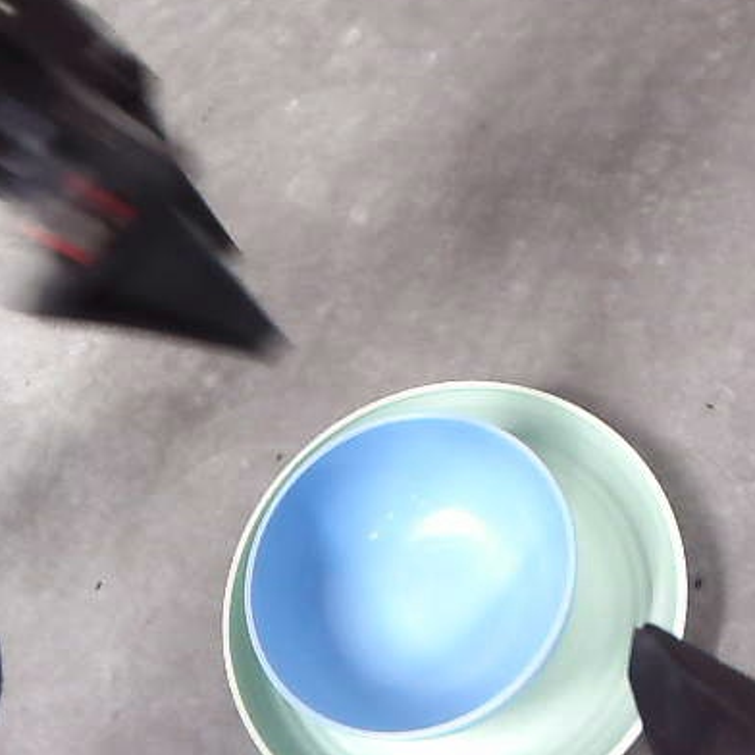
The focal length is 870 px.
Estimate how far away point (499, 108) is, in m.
0.523
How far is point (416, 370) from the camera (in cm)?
45.3
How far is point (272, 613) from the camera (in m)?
0.365
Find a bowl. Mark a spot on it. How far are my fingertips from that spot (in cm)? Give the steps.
Where the fingertips would meet: pixel (322, 655), depth: about 12.3 cm
Bowl: pixel (405, 576), depth: about 39.3 cm
Forward = object depth - fingertip depth = 39.3 - 12.3 = 27.0 cm
Right of the fingertips: about 4.0 cm
Down from the fingertips: about 3.0 cm
Distance = sqrt(forward^2 + right^2 + down^2) = sqrt(27.0^2 + 4.0^2 + 3.0^2) = 27.5 cm
